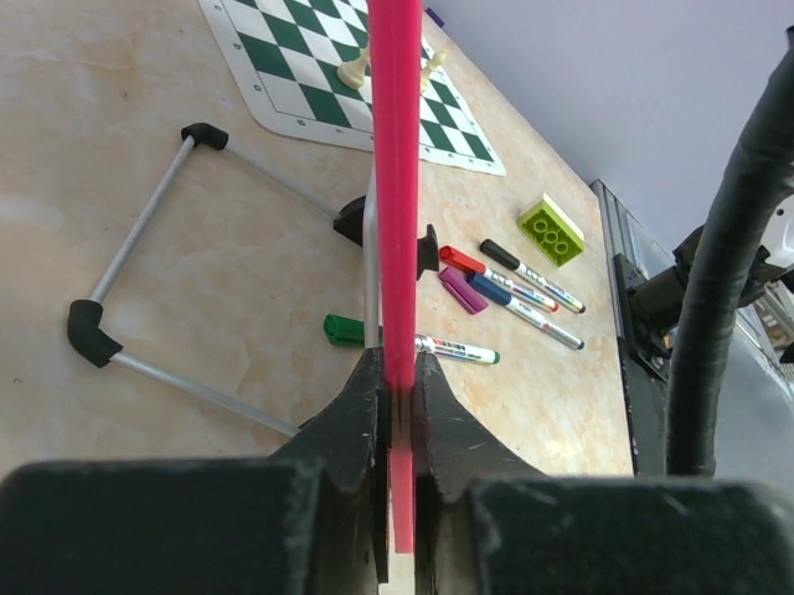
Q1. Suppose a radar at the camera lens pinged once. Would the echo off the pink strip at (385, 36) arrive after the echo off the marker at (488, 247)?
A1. No

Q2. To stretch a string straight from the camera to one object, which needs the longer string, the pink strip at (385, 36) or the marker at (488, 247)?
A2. The marker

